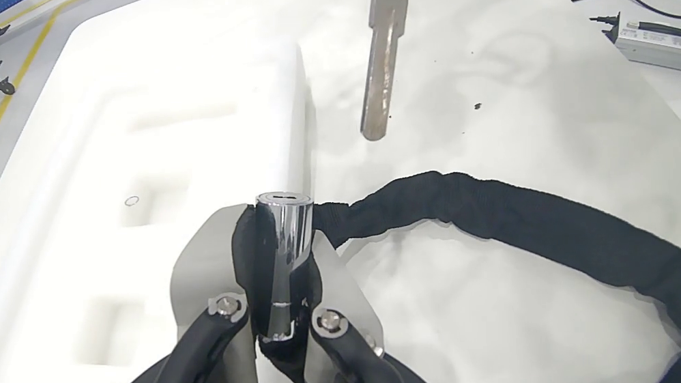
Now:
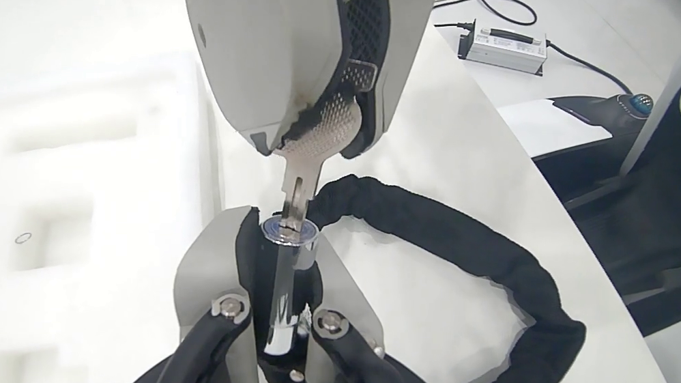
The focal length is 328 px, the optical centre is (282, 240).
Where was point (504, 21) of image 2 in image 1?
[656, 14]
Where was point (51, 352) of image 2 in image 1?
[140, 305]
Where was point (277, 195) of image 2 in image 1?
[370, 177]
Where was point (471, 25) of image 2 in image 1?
[614, 19]
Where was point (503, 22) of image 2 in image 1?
[654, 15]
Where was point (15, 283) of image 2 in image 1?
[120, 240]
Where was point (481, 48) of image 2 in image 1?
[628, 44]
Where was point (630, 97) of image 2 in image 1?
out of view
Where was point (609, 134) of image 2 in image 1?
out of view
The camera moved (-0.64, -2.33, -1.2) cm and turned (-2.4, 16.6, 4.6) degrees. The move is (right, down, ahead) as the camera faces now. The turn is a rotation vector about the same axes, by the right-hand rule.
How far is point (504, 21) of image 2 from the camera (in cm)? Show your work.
In image 1: (656, 14)
Lens distortion: too large to triangulate
Depth by eye ≈ 118.7 cm
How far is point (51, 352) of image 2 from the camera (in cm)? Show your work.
In image 1: (140, 305)
Lens distortion: too large to triangulate
Depth by eye ≈ 17.7 cm
